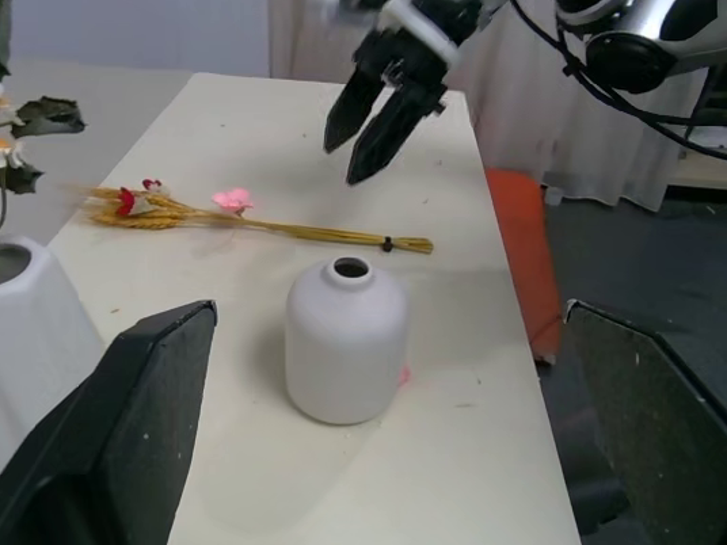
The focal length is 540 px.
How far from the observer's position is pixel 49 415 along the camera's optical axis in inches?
2.51

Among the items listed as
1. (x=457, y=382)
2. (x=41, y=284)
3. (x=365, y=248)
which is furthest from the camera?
(x=365, y=248)

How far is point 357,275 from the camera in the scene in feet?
0.95

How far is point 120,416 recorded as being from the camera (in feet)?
0.20

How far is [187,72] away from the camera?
749 mm

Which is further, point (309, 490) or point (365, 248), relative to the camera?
point (365, 248)

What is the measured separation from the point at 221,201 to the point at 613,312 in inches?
16.48

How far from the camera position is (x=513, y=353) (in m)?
0.36

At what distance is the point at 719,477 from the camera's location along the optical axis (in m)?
0.06

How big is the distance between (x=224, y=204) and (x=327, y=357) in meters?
0.24

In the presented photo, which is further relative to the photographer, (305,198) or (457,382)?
(305,198)

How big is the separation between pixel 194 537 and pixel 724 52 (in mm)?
423

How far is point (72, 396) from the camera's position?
0.07m

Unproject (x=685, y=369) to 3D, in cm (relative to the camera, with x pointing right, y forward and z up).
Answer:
(4.3, 7.2, -1.3)

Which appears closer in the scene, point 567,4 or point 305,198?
point 567,4

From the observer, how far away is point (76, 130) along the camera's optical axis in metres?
0.19

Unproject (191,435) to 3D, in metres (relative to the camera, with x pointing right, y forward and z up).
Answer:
(-0.028, 0.087, -0.027)

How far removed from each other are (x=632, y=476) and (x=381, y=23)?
0.33 meters

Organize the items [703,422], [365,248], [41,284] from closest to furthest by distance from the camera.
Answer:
[703,422]
[41,284]
[365,248]

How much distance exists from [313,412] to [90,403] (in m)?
0.25

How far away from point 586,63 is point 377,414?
0.29m

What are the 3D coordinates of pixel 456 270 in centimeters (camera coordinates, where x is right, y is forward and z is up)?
(7.4, 43.3, 0.1)

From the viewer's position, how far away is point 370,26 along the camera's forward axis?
37.4 cm
